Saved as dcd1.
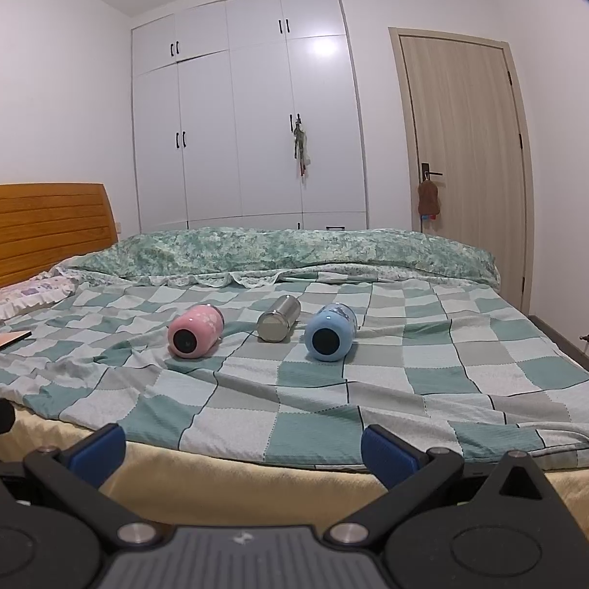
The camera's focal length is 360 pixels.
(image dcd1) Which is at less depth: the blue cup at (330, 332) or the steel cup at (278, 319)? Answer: The blue cup
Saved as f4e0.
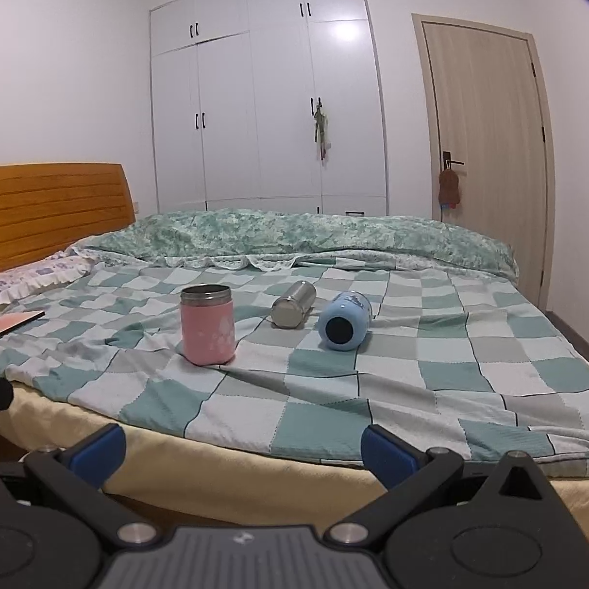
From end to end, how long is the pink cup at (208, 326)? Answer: About 12.5cm
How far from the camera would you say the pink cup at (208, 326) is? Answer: About 51.3cm
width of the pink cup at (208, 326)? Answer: About 7.8cm
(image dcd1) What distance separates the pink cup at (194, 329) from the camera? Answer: About 60.9cm
